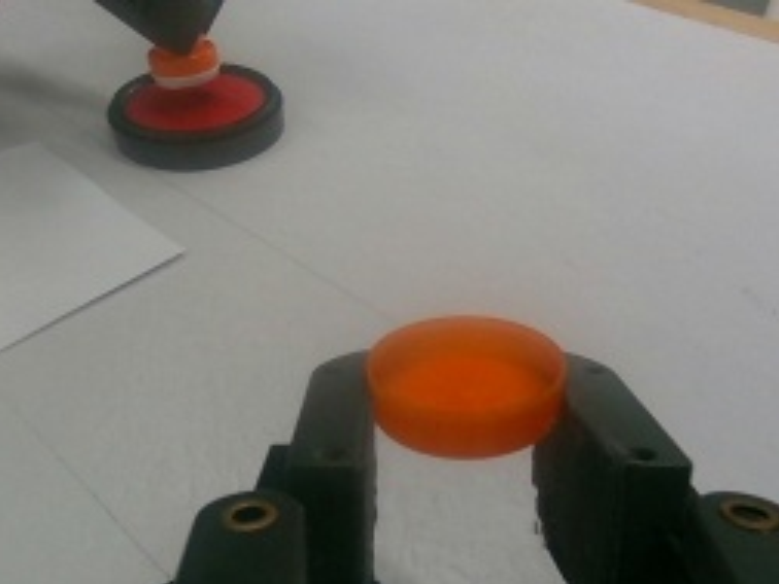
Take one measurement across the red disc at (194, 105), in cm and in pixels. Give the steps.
Actual size ≈ 5.4 cm
Endpoints: (125, 114), (263, 97)
Apparent size = √((263 − 125)² + (114 − 97)²) = 139 px
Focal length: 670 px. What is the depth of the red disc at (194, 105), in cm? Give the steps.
Distance = focal length × actual size / apparent size = 670 × 5.4 / 139 = 26.0 cm
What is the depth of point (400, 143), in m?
0.271
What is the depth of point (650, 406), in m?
0.177
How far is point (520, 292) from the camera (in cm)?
20.9
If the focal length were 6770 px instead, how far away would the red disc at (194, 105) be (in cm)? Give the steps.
Distance = focal length × actual size / apparent size = 6770 × 5.4 / 139 = 263.0 cm
